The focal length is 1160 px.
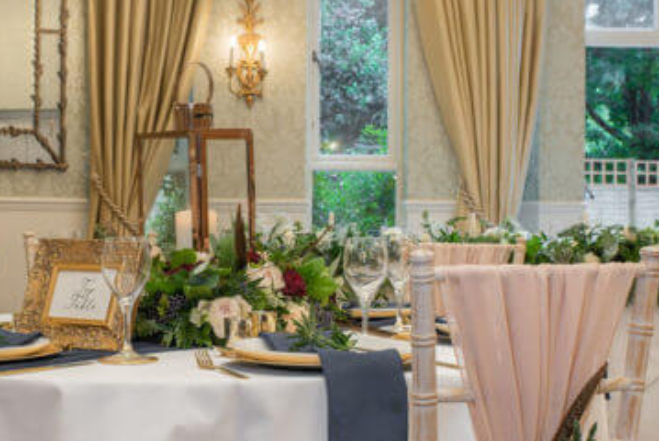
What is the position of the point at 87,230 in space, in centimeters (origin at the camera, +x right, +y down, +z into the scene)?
(-130, 5, 616)

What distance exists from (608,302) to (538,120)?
5587 millimetres

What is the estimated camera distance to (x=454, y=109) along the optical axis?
6.80 metres

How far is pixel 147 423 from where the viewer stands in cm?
195

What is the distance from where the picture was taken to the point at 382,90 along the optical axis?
7174mm

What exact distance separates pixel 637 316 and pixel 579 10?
574cm

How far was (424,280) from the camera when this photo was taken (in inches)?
62.8

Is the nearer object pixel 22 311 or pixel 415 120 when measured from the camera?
pixel 22 311

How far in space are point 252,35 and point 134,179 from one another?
1106mm

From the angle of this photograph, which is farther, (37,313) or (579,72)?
(579,72)

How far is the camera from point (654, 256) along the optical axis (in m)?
1.80

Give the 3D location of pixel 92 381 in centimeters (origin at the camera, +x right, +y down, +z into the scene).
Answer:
(-40, 27, 195)

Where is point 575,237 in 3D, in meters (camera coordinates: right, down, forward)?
(1.05, 0.08, 5.10)

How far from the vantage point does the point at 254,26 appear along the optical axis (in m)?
6.65

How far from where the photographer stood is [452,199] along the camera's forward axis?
6.93m

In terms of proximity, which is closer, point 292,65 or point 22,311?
point 22,311

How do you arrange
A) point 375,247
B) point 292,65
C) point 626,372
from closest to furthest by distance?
point 626,372, point 375,247, point 292,65

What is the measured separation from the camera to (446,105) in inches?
269

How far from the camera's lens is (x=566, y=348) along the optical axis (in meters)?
1.69

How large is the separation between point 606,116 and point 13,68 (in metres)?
6.61

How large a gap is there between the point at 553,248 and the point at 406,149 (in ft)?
7.33

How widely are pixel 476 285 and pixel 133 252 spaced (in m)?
0.79

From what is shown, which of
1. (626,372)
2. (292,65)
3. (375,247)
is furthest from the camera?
(292,65)
